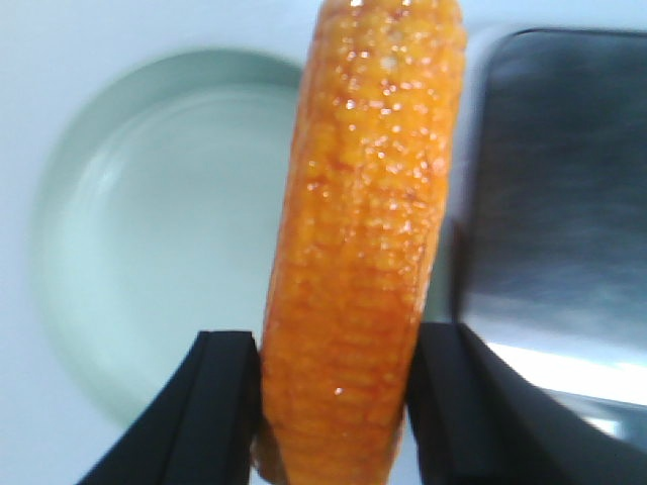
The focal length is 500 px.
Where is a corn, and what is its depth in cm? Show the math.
Position in the image: (367, 187)
Opposite edges: (281, 228), (434, 252)
Apparent size = √((434 − 281)² + (252 − 228)²) = 155 px
Actual size ≈ 3.2 cm
Distance = focal length × actual size ÷ apparent size = 500 × 3.2 ÷ 155 = 10.3 cm
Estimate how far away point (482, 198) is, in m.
0.201
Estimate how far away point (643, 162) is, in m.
0.191
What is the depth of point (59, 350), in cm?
24.5
